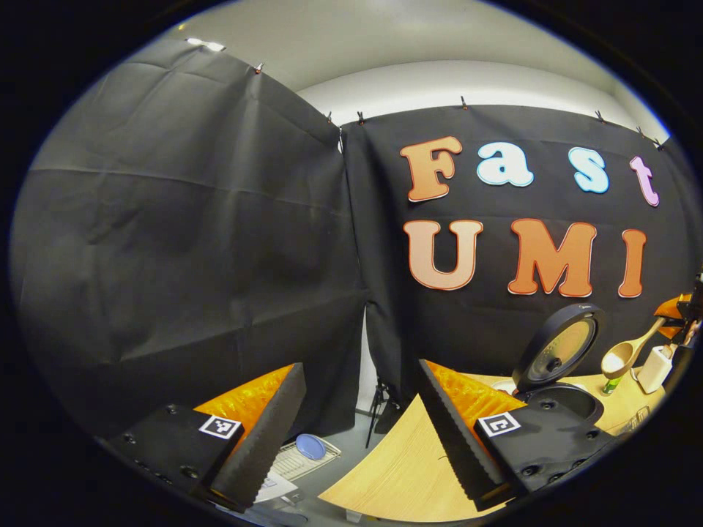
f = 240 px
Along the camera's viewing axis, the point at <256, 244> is 59 centimetres out.
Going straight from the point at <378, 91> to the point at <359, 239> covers 104 centimetres.
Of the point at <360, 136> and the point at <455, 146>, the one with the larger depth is the point at <360, 136>.
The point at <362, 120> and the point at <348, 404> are 181 centimetres apart.
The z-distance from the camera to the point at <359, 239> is 110 centimetres.
